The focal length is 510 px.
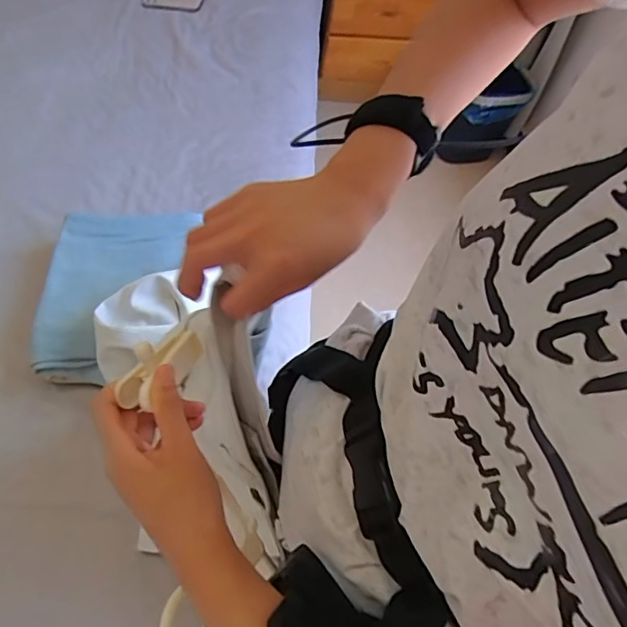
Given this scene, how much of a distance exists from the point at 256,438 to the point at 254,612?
0.502ft

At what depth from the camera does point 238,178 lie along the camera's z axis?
1.006 meters

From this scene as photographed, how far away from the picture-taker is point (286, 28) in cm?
132.6

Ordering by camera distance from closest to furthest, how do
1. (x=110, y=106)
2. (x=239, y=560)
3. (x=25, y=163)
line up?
(x=239, y=560) → (x=25, y=163) → (x=110, y=106)

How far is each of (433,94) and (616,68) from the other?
0.179m

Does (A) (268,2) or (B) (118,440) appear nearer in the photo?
(B) (118,440)

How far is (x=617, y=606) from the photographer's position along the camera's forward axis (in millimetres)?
176

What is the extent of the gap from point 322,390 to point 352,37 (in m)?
1.537

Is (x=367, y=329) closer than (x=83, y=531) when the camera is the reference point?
Yes

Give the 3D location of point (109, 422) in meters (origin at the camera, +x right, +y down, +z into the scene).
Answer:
(-0.124, 0.065, 0.293)

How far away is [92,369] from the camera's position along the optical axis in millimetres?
706

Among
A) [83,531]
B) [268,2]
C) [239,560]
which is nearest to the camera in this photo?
[239,560]

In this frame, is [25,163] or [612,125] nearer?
[612,125]

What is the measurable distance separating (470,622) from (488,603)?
1.3 cm

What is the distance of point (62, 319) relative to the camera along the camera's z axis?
700 mm

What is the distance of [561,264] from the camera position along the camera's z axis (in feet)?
0.616

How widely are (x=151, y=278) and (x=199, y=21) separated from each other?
2.949 ft

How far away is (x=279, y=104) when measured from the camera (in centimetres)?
111.7

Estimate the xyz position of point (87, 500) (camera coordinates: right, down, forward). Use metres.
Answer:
(-0.303, 0.248, 0.651)

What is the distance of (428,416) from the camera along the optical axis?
266 mm

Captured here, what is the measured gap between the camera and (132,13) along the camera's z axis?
48.15 inches

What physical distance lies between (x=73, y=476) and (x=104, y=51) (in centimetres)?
101.0

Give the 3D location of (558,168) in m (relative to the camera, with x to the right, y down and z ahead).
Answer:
(0.084, -0.053, 0.194)
